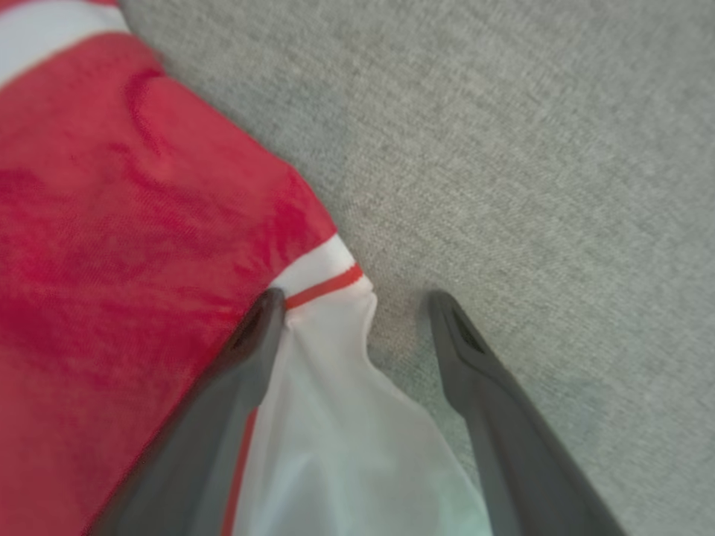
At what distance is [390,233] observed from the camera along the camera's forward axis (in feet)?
0.275

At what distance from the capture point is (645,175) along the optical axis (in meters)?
0.087

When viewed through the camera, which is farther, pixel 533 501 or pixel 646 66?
pixel 646 66

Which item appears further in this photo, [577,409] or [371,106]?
[577,409]

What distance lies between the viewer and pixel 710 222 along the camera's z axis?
9.4cm

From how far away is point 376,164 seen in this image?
3.11 inches

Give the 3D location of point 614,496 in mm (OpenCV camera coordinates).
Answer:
(85, 76, 120)

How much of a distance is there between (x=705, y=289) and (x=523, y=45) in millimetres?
84

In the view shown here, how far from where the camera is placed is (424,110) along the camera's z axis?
0.246 ft

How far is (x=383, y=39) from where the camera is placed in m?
0.070

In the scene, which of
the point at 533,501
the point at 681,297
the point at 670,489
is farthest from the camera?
the point at 670,489

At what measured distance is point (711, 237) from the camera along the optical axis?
3.77 inches

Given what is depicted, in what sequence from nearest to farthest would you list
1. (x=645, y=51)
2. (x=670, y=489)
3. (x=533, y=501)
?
(x=533, y=501) → (x=645, y=51) → (x=670, y=489)

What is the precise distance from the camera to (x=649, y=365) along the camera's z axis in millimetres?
105

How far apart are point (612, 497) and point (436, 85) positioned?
0.461ft

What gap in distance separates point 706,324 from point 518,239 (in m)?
0.068

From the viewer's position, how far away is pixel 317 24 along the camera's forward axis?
70 millimetres

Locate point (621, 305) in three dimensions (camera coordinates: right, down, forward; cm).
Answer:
(6.9, 1.0, 9.7)

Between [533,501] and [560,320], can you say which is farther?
[560,320]

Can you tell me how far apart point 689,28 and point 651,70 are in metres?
0.013

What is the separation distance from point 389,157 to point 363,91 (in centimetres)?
1.4

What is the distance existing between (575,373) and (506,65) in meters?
0.081

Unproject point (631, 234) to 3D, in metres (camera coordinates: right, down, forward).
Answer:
(0.068, -0.008, 0.091)
